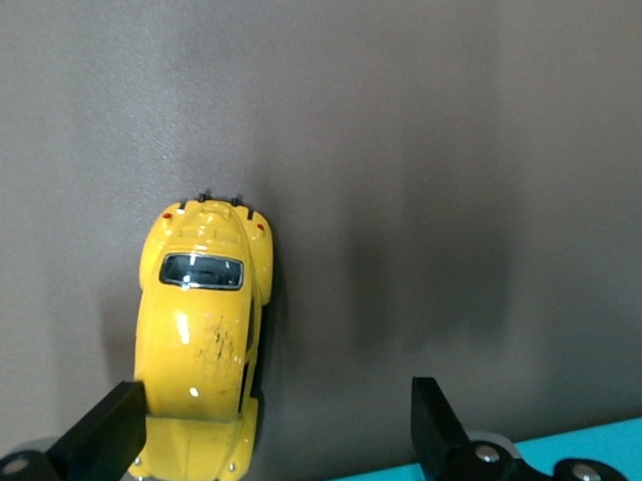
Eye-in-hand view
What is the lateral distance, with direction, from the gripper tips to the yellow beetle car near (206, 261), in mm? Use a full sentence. The off-center distance of the yellow beetle car near (206, 261) from the gripper centerline is 22 millimetres left.
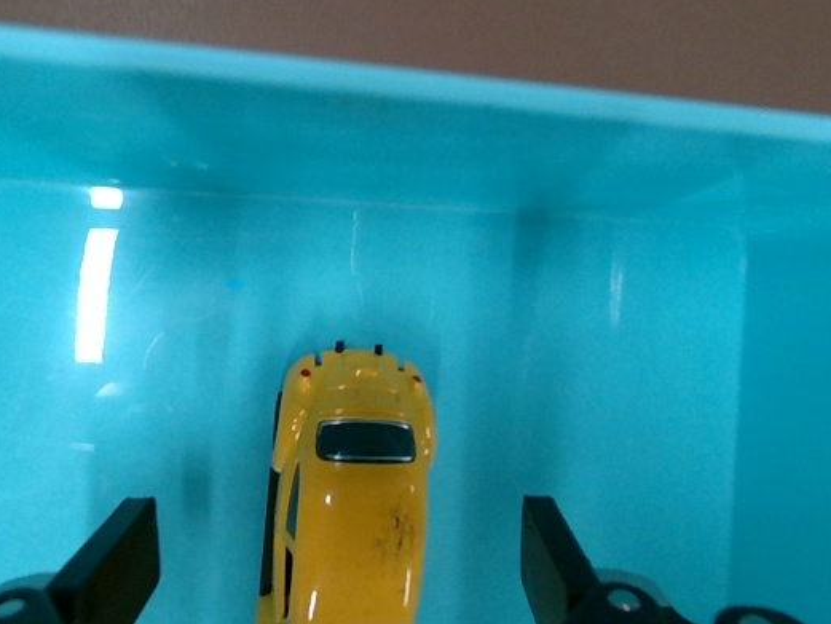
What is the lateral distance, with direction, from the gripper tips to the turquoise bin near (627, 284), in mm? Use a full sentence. The off-center distance of the turquoise bin near (627, 284) from the gripper centerline is 93 millimetres right.
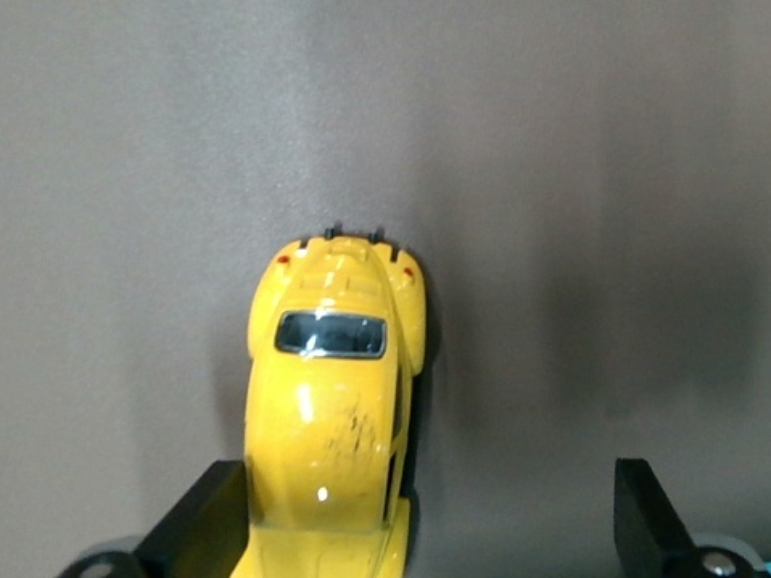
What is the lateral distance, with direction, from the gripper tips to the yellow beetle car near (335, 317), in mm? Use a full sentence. The off-center distance of the yellow beetle car near (335, 317) from the gripper centerline is 23 millimetres left.
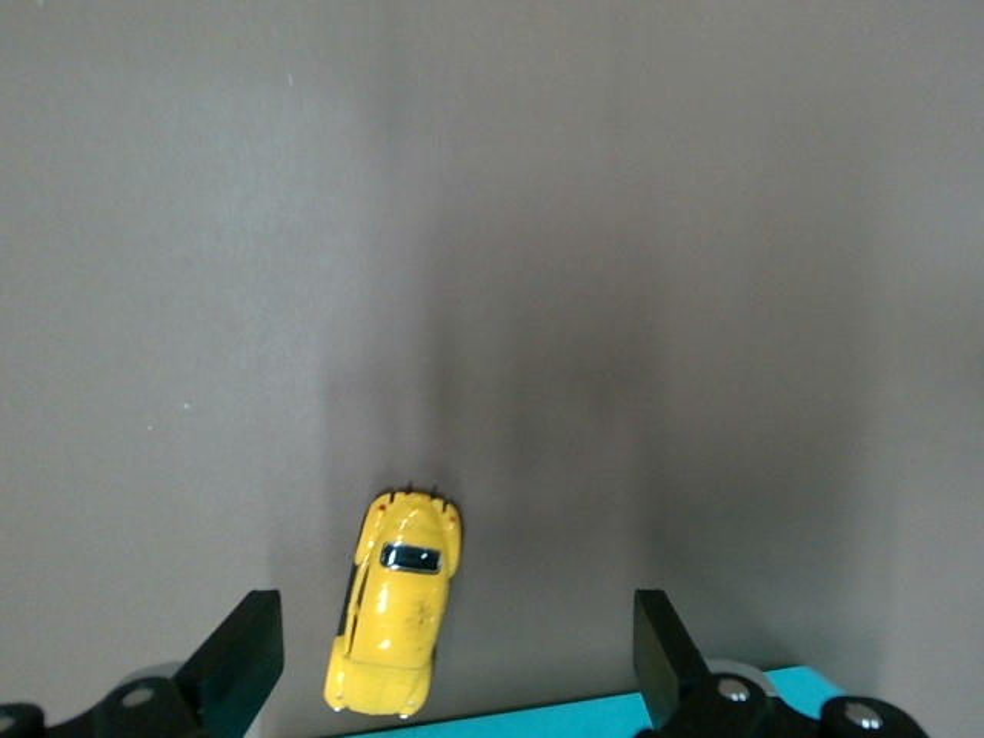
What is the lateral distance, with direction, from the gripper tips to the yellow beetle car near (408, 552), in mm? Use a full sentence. The off-center distance of the yellow beetle car near (408, 552) from the gripper centerline is 28 millimetres left.
